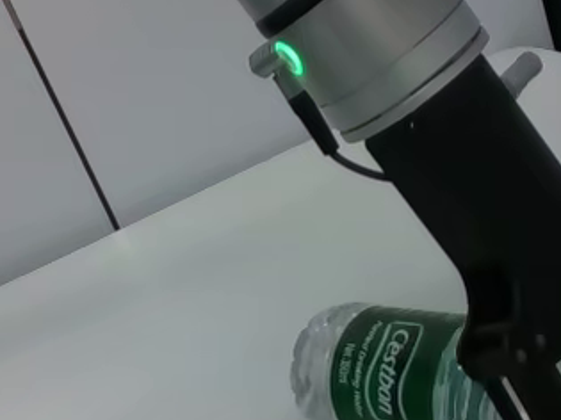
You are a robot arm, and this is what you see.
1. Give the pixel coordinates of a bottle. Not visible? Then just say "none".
<442, 390>
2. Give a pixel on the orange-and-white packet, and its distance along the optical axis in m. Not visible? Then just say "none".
none
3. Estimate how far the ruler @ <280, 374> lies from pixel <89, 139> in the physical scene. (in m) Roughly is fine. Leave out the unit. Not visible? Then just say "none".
none
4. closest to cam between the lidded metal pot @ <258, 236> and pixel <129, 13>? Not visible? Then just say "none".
none
